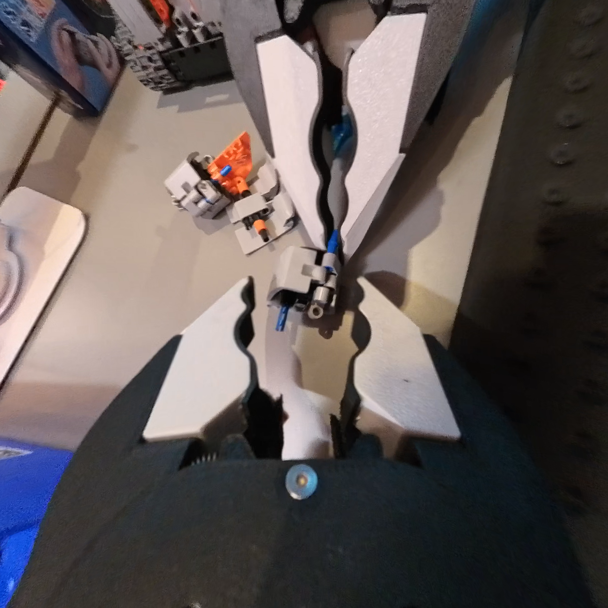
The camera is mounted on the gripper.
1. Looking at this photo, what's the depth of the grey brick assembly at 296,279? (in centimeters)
13.1 cm
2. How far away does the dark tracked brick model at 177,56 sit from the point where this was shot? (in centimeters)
22.3 cm
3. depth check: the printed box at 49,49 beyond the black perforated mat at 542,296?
yes
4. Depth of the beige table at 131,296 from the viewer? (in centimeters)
22.0 cm
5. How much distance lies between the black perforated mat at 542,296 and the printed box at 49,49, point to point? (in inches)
17.6 in
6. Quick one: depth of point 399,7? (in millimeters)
86 mm
